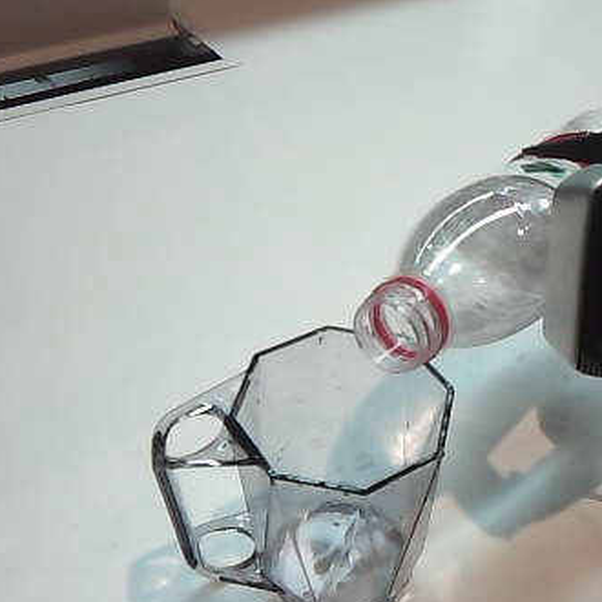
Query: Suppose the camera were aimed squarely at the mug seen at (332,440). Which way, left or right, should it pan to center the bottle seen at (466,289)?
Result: right
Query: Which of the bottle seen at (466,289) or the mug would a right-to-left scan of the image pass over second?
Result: the mug
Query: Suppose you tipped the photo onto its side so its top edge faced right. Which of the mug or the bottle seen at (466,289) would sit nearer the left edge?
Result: the mug
